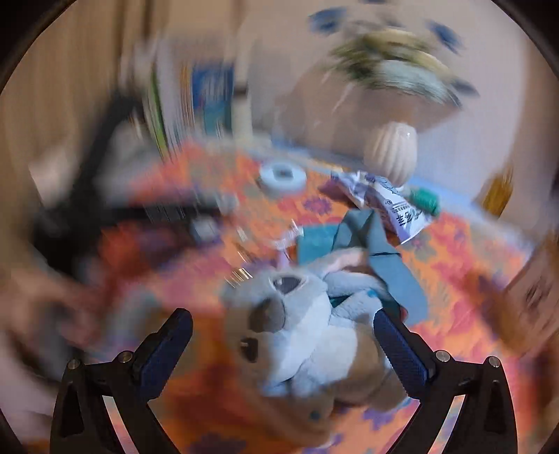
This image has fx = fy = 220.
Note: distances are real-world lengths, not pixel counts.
(1) What is the distance between the spot at (272, 82) and the spot at (279, 234), measured point to point?
Solution: Around 402 millimeters.
(2) How far would I have to move to get from the spot at (220, 339) to the spot at (435, 317) in a straight line?
Solution: Roughly 196 millimeters.
(3) How far is the spot at (357, 149) located from the spot at (421, 173)?
Solution: Estimated: 156 millimeters.
(4) Depth ordering question: the spot at (220, 339) in front of the spot at (279, 234) relative to the camera? (yes/no)
Solution: yes
(5) Need to know how much deeper the spot at (421, 173) is than the spot at (355, 387).
Solution: That's about 283 millimeters.
(6) Check whether the spot at (357, 149) lies at a greater depth than the spot at (435, 317). (yes/no)
Solution: yes
(7) From this vantage point, how far off is the spot at (272, 82)?
Solution: 396 millimeters from the camera.
